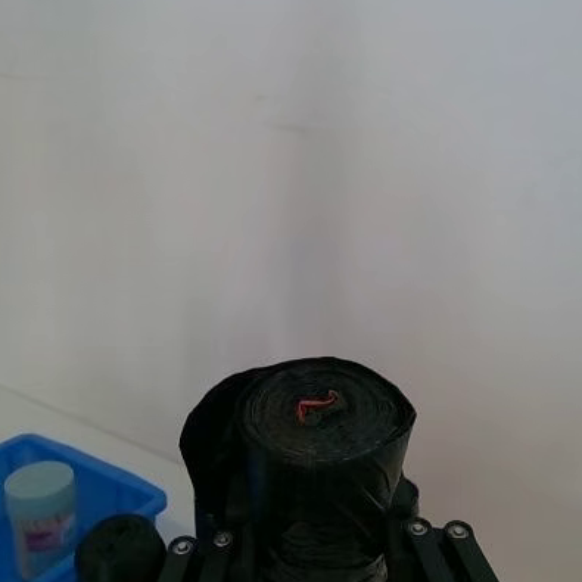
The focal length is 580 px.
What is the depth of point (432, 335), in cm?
43.5
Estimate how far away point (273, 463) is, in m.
0.128
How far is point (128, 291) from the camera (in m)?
0.592
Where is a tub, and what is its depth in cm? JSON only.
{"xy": [41, 514], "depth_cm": 42.6}
